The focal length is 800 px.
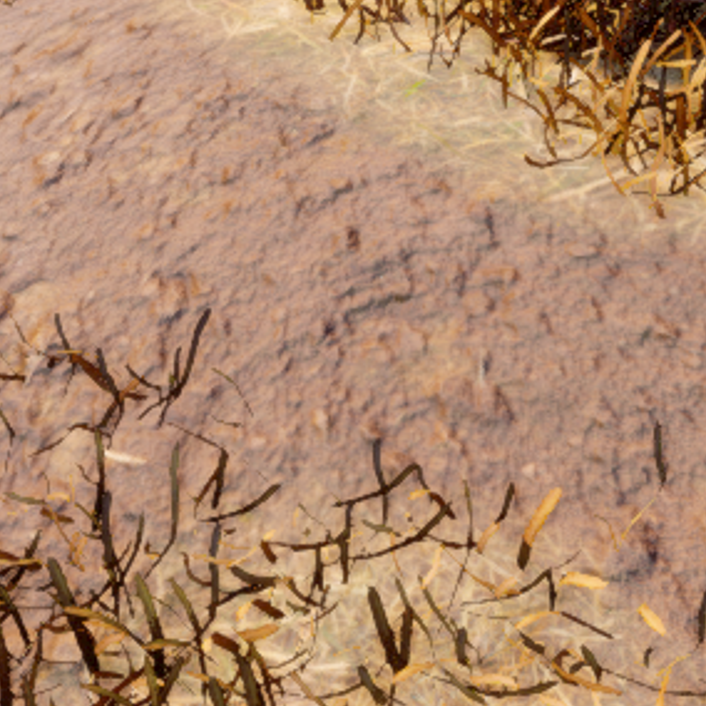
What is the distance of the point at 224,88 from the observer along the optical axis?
370cm

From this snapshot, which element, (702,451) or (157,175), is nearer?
(702,451)

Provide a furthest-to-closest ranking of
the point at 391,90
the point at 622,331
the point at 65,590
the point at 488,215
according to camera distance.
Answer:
the point at 391,90
the point at 488,215
the point at 622,331
the point at 65,590

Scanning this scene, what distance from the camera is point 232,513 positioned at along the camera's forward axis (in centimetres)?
243

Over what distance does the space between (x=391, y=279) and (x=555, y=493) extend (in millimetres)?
1148

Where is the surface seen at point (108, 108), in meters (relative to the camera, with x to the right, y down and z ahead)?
(-1.25, -1.25, 3.83)

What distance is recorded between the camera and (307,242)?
3025mm

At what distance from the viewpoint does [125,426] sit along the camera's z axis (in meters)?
2.79

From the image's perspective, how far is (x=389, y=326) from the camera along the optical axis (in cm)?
278

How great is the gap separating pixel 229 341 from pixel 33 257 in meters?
1.11

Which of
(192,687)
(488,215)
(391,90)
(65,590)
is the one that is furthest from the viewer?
(391,90)

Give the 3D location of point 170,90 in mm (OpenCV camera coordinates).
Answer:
(-917, -1313, 3779)

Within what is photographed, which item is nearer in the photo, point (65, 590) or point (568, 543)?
point (65, 590)

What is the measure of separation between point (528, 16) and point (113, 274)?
250 cm

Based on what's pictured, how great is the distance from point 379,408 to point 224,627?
806mm

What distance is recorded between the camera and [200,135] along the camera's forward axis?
350 centimetres

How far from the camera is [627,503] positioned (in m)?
2.40

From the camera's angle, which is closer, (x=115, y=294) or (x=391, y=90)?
(x=115, y=294)

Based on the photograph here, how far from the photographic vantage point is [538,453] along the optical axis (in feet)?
8.19

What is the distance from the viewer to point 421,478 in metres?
2.28

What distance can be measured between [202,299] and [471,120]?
1.46m

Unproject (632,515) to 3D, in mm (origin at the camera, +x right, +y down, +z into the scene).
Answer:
(778, 444, 2379)

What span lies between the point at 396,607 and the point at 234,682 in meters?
0.49
